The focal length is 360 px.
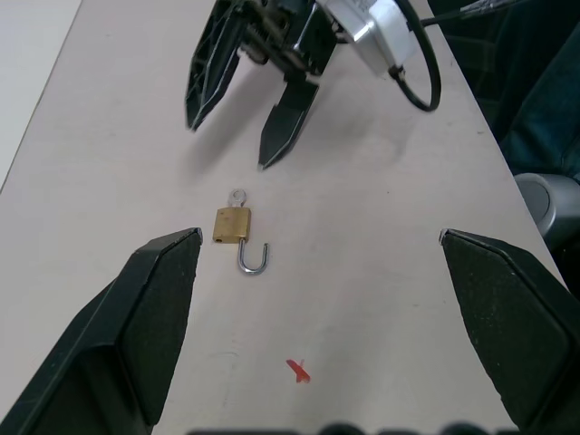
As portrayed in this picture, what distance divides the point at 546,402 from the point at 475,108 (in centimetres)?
28.6

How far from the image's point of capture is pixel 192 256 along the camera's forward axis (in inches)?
3.81

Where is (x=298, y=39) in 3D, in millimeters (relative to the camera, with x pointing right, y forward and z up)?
(5, 198, 100)

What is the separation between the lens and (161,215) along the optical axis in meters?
0.237

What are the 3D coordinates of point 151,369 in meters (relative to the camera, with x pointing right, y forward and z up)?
(-0.027, 0.068, -0.029)

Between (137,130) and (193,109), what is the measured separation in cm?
9.5

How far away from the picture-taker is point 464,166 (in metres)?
0.261

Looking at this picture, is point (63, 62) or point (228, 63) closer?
point (228, 63)

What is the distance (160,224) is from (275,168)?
0.089 meters

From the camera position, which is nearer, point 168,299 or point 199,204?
point 168,299

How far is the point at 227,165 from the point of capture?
0.261 meters

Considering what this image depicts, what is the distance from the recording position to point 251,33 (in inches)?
8.58

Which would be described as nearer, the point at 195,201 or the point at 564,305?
the point at 564,305

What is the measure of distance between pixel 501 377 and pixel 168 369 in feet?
0.234

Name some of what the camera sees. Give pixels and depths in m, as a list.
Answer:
- key (237,196): 0.246 m
- tiny red scrap (297,370): 0.186 m

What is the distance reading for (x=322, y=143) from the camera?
27.0 centimetres

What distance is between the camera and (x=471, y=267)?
0.286 ft

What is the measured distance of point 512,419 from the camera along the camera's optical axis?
0.071m
